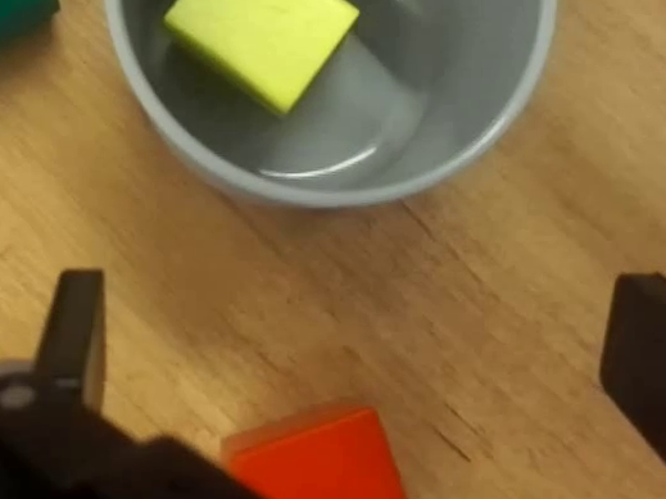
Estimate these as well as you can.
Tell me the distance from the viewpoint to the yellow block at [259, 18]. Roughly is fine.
200 millimeters.

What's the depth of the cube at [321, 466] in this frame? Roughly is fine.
196 millimeters.

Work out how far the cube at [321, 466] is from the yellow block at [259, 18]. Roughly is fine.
94 millimeters.

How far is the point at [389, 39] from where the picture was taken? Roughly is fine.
237 millimeters.

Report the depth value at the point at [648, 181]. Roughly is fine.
249 millimeters.

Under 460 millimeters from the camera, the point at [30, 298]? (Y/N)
Y.

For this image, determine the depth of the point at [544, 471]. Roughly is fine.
237 millimeters.

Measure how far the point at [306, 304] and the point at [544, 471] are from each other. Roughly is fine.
68 millimeters.

